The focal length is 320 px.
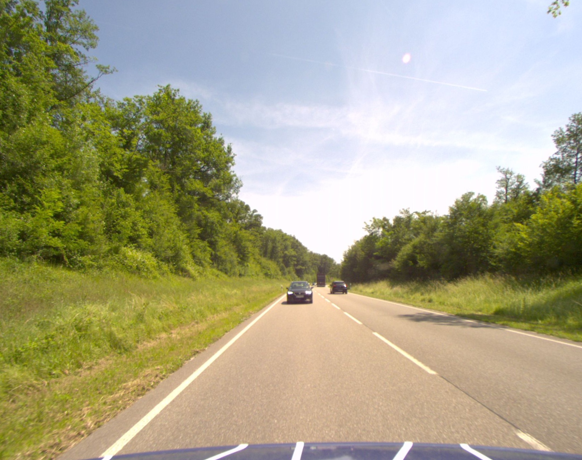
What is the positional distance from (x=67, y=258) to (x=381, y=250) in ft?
147

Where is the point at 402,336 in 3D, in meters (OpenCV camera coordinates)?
(3.19, 3.03, 8.68)

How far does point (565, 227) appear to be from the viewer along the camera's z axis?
53.4 ft

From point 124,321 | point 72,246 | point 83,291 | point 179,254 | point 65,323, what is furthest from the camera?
point 179,254

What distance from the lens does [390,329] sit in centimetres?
997

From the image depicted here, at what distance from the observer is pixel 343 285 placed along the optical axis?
33.1 metres

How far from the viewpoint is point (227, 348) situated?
7.72m

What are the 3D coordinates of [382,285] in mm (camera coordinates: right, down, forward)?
(11233, 6777, 38031)

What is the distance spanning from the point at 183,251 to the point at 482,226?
2386 centimetres

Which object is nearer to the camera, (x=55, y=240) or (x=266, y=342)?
(x=266, y=342)

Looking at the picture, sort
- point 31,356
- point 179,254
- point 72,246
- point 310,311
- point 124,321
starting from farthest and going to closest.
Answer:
point 179,254, point 310,311, point 72,246, point 124,321, point 31,356

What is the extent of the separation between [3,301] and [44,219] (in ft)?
14.9

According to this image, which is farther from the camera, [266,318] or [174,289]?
[174,289]

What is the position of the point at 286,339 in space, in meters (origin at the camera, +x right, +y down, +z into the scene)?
(-0.13, 3.09, 8.64)

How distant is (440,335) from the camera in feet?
28.3

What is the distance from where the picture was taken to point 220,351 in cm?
742

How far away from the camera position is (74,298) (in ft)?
36.2

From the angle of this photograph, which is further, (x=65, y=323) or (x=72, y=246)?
(x=72, y=246)

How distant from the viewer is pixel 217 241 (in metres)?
47.0

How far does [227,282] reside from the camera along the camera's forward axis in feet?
120

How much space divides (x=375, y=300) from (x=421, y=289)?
16.8 ft

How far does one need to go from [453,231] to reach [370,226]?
3419 centimetres

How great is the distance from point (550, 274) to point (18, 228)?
985 inches
